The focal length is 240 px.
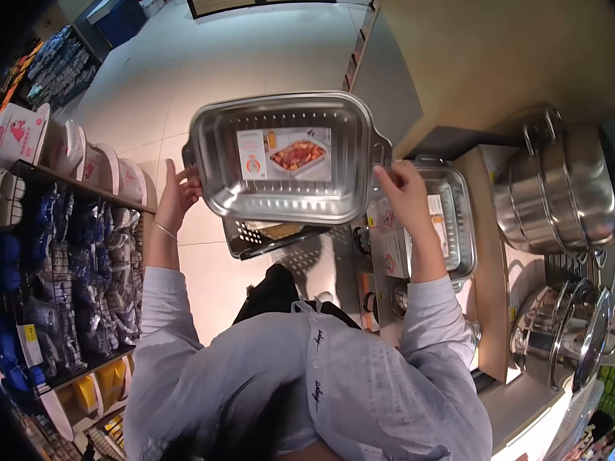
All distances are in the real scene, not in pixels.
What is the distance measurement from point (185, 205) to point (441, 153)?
0.62 meters

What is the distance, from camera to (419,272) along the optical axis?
325 millimetres

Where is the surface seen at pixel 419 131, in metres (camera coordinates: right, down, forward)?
(0.252, -0.232, 0.470)

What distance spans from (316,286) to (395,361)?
3.633 ft

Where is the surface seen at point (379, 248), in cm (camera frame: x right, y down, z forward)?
(29.3, 7.5, 94.1)

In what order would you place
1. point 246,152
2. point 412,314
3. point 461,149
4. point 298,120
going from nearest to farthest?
point 412,314, point 298,120, point 246,152, point 461,149

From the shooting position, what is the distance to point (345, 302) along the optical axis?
1.35 m

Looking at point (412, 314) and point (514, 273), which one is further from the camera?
point (514, 273)

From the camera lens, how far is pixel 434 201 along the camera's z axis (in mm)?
607

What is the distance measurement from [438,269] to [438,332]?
0.10m

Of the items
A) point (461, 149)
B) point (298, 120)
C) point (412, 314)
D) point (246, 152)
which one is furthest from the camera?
point (461, 149)

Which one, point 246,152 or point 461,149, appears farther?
point 461,149

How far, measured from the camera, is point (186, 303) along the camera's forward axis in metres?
0.37

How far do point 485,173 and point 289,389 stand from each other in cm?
63.7

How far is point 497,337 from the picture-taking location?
1.536 feet

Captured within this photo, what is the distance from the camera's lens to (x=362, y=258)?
1.37 meters

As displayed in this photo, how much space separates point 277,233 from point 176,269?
2.788 feet

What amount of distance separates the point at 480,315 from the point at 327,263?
93.0cm

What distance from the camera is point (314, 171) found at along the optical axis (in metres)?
0.43

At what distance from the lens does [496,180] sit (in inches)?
17.40

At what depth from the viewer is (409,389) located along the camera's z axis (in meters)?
0.22

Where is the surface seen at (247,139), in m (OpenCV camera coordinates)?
(-0.115, -0.170, 0.417)
